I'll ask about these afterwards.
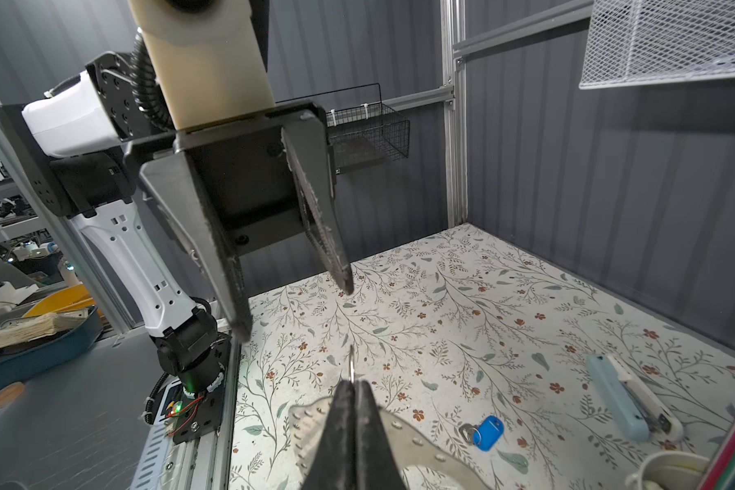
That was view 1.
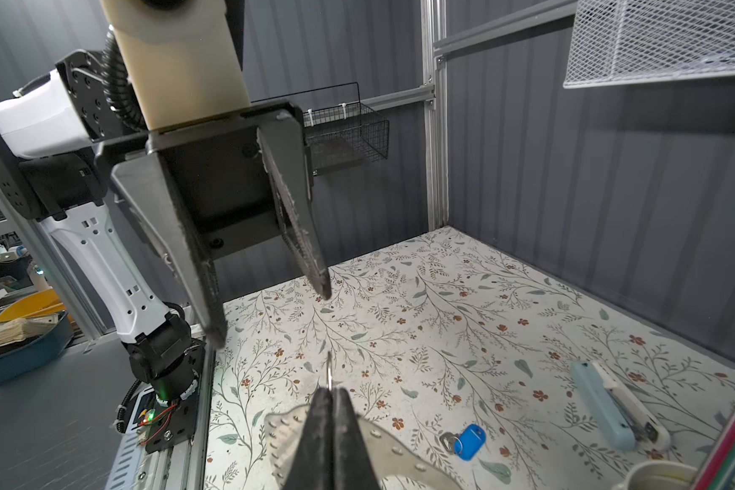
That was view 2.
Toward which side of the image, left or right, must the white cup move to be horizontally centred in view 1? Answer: left
